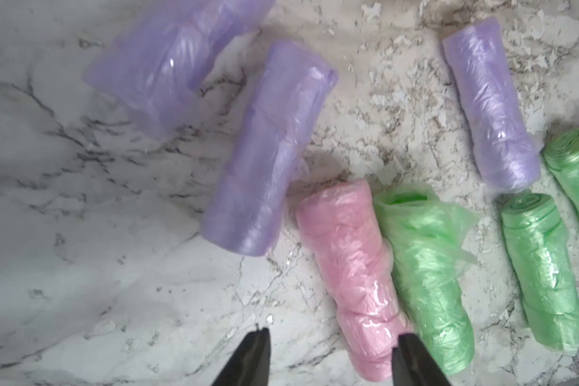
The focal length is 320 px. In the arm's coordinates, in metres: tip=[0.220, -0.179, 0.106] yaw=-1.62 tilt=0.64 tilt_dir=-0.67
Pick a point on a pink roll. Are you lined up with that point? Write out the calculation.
Pink roll: at (338, 220)
Going straight down, the gripper lands at: (265, 269)
Offset right in the picture ~ 0.031 m
Offset up in the picture ~ 0.028 m
Picture right, in the arm's axes = (cos(yaw), sin(yaw)) = (cos(-1.62), sin(-1.62)) = (-0.049, -0.999)
Picture up, in the arm's axes = (-sin(yaw), cos(yaw)) = (0.999, -0.049)
Move = offset right * picture right + offset up * picture up = 0.031 * (-0.049, -0.999) + 0.028 * (0.999, -0.049) = (0.026, -0.032) m
Target = tip + move = (0.220, -0.179) + (0.026, -0.032) = (0.246, -0.211) m
Distance to move = sqrt(0.026**2 + (-0.032)**2) = 0.041 m
Lined up (within 0.02 m)? 0.041 >= 0.02, so no
